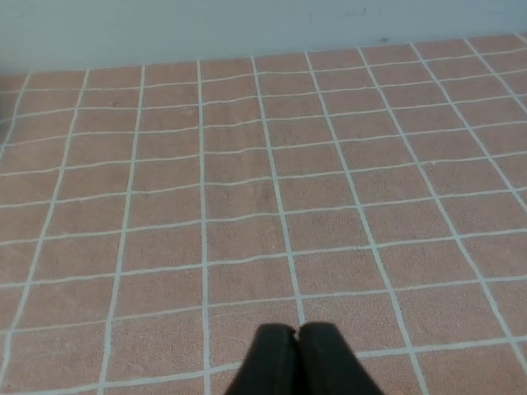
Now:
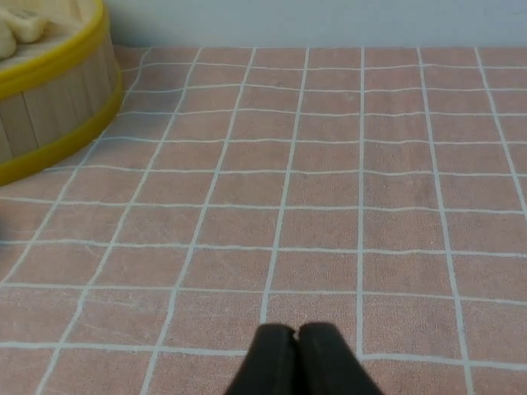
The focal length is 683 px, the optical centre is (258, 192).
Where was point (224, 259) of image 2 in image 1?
[64, 292]
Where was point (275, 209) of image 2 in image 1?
[117, 233]
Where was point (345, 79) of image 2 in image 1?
[183, 94]
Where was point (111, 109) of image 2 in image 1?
out of view
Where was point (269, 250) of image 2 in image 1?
[112, 276]
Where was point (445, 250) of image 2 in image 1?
[286, 252]
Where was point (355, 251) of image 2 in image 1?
[200, 265]
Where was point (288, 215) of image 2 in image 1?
[130, 238]
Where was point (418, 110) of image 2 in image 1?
[255, 118]
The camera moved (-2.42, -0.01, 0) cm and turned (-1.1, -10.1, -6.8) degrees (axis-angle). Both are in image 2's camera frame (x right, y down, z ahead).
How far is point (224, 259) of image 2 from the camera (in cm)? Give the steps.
Same point in image 1: (64, 292)
Lens distortion: small
With the camera's turn undone = (64, 292) rotated by (1.1, 10.1, 6.8) degrees = (180, 260)
Shift in x = 180 - 224 = -44 px
Pixels from centre = 180 - 258 = -78 px
Depth = (focal length * move right - pixels from centre * move ahead) / shift = (683 * (-2.42) - (-78) * 0) / (-44) = (-1652.86 - 0) / (-44) = -1652.86 / (-44) = 37.6 cm
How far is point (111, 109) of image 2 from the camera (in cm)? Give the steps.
Same point in image 1: out of view, so can't triangulate
Depth by eye ≈ 51.1 cm
